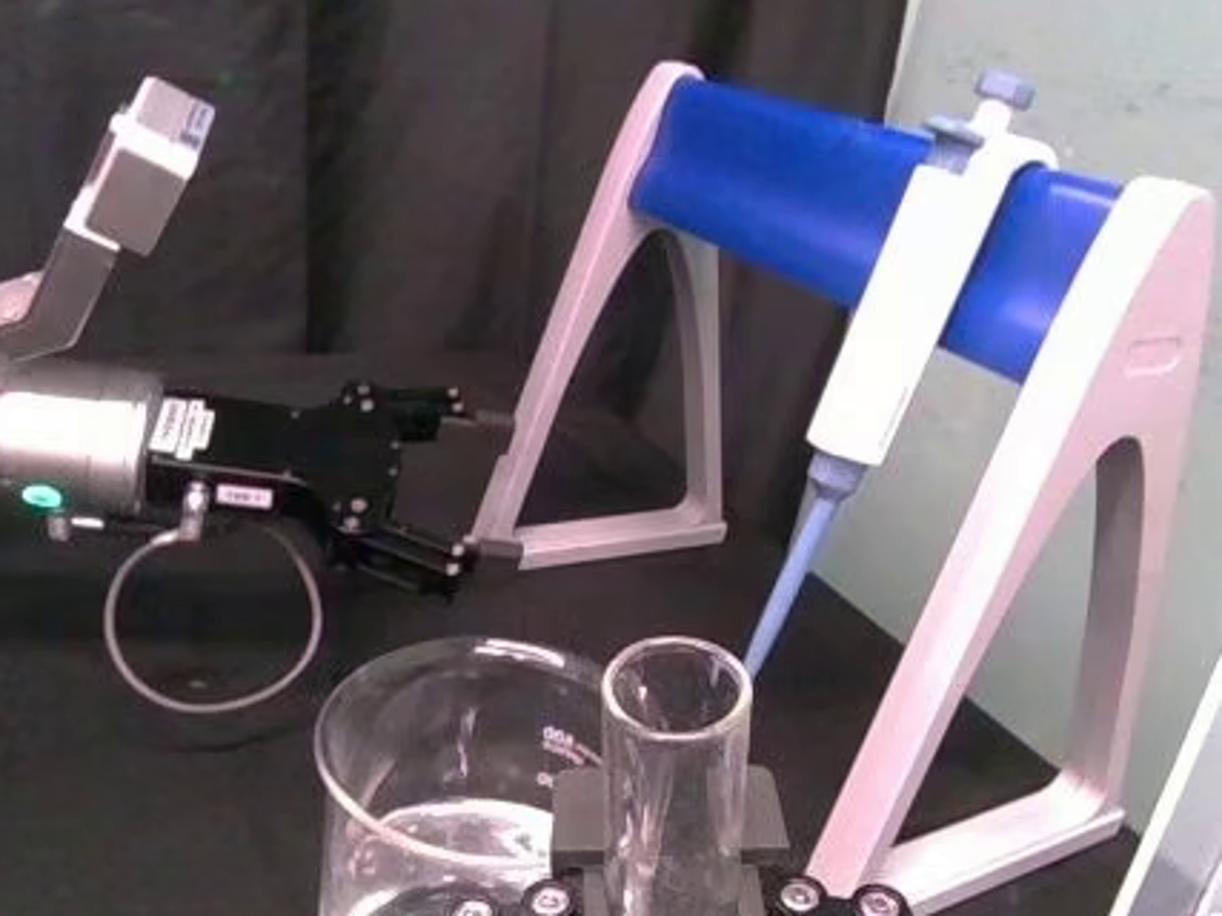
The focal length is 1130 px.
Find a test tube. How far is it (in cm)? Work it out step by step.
Location: (679, 691)
Opposite edges: (611, 835), (739, 835)
Apparent size = 739 − 611 = 128 px
Physical size ≈ 1.5 cm
Depth = focal length × physical size ÷ apparent size = 1130 × 1.5 ÷ 128 = 13.2 cm
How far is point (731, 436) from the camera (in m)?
1.082
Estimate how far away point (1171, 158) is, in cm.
77.0
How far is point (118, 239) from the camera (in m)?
0.363
